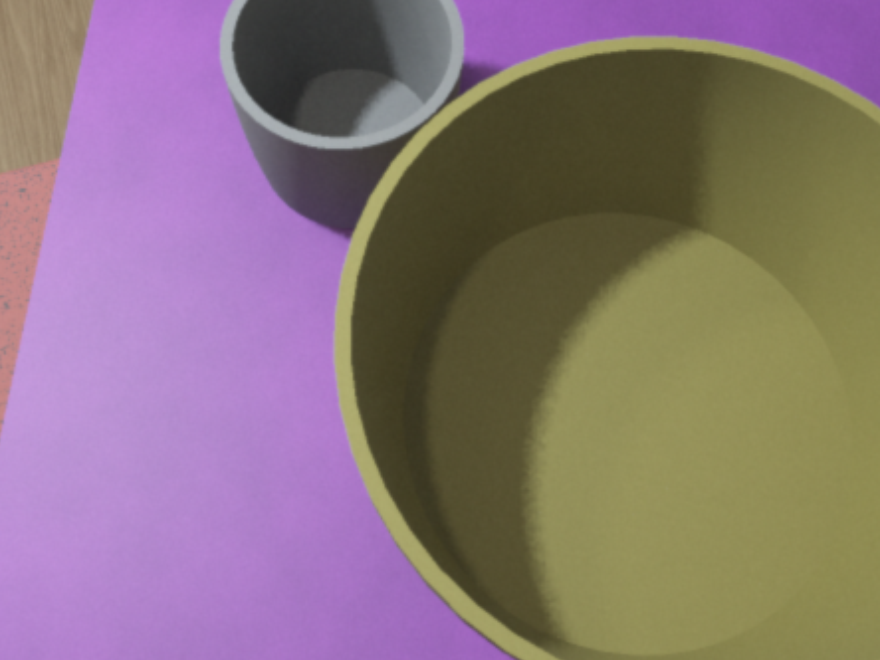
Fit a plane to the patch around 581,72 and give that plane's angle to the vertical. 2°
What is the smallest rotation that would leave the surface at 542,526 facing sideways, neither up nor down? 90°
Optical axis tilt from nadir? 19°
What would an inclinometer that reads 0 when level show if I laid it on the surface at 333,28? 86°
